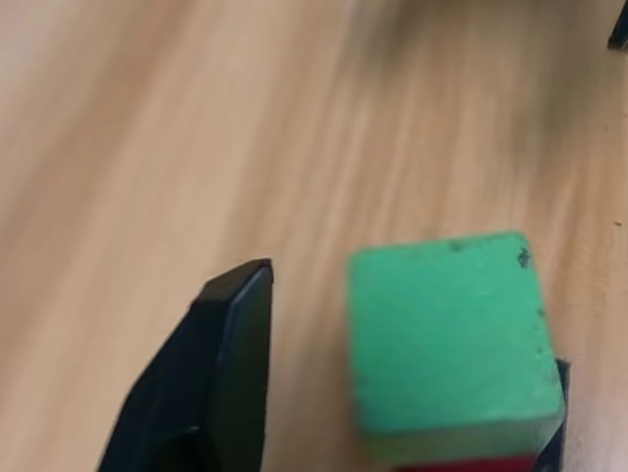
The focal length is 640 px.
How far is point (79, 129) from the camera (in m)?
0.272
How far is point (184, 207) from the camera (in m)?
0.249
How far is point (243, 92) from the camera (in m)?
0.275
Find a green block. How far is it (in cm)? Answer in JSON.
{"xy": [453, 360], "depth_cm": 13.2}
